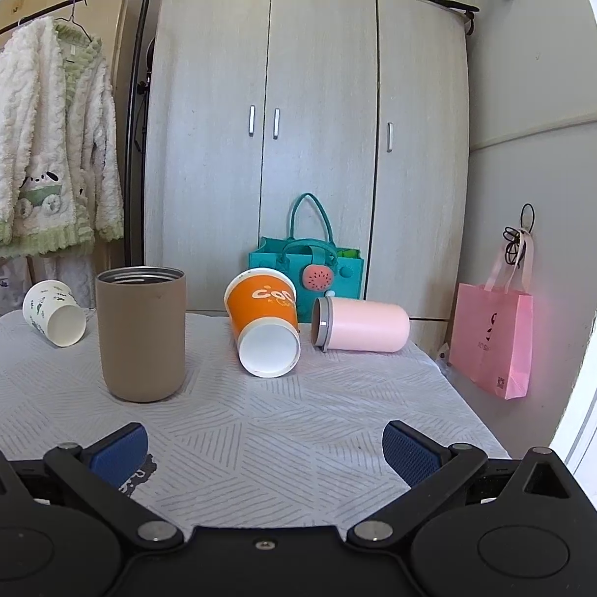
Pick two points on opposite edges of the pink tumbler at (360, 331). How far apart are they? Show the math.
Actual size ≈ 6.0 cm
Endpoints: (360, 351), (361, 300)
Apparent size = √((361 - 360)² + (351 - 300)²) = 51 px
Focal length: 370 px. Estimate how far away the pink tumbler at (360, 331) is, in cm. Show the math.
Distance = focal length · actual size / apparent size = 370 · 6.0 / 51 = 43.5 cm
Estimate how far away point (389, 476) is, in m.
0.226
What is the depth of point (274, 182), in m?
1.008
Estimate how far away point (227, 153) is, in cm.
96.7
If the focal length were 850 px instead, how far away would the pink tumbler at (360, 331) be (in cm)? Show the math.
Distance = focal length · actual size / apparent size = 850 · 6.0 / 51 = 100.0 cm
